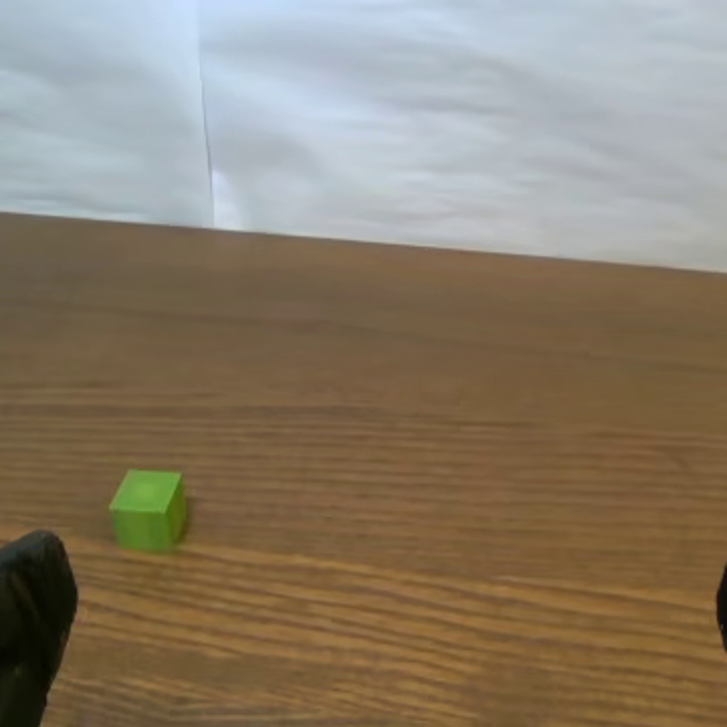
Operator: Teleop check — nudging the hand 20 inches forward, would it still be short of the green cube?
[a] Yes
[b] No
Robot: [b] No
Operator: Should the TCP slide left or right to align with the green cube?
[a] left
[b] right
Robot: [a] left
